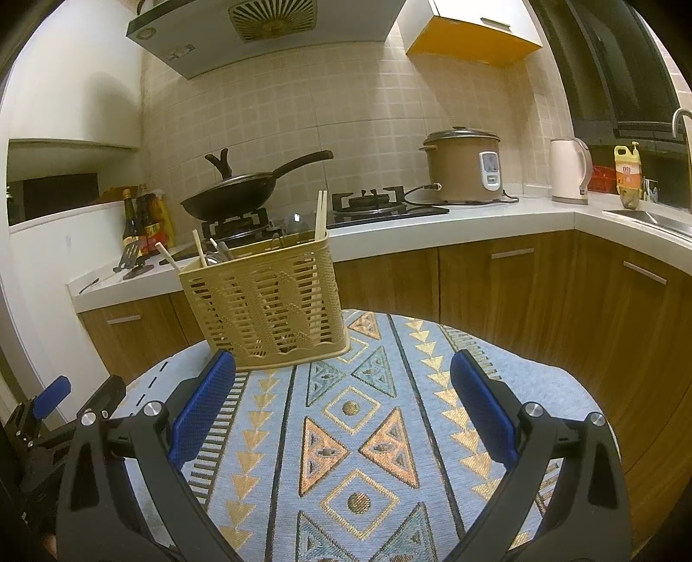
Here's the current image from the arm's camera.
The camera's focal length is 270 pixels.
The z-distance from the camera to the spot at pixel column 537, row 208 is 22.5 inches.
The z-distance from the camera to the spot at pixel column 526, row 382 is 8.2 inches.
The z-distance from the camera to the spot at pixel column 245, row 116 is 34.9 inches.
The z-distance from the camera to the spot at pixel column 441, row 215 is 21.7 inches.
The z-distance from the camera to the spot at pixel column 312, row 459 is 7.4 inches.
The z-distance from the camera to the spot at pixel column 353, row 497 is 5.9 inches.
